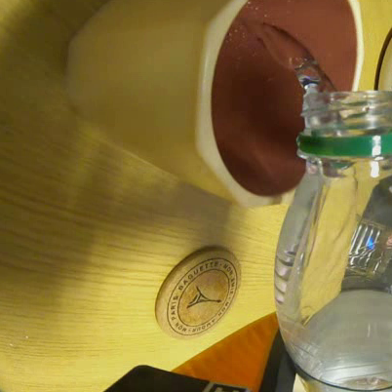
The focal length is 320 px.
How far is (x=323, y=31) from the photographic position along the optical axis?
3.69 inches

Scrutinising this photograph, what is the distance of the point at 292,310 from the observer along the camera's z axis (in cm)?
9.6

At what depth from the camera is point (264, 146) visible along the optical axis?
0.11 meters

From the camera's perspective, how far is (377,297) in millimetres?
77

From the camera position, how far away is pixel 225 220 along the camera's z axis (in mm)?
244

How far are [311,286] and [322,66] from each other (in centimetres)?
9.0

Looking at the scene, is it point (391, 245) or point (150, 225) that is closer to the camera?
point (391, 245)

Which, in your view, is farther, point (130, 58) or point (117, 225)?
point (117, 225)

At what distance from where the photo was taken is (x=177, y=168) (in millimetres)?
86

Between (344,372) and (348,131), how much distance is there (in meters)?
0.09

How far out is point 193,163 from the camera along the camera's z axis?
7.5 cm

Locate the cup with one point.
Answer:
[220, 79]

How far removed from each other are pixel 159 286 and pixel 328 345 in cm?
14.3

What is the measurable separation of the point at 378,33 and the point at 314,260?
42.9cm

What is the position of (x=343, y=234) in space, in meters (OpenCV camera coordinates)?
(0.039, 0.012, 0.079)

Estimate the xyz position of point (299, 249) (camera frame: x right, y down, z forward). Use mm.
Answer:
(29, 18, 90)

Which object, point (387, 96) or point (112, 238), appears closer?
point (387, 96)

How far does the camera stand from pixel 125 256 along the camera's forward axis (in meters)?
0.19
